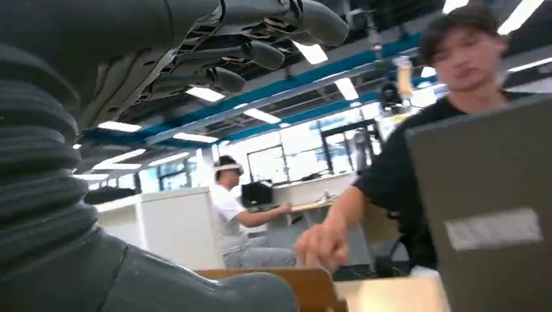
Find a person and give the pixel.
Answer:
(393, 166)

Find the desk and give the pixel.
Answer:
(390, 296)

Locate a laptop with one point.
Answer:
(488,208)

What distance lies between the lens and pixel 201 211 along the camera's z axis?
1.982ft
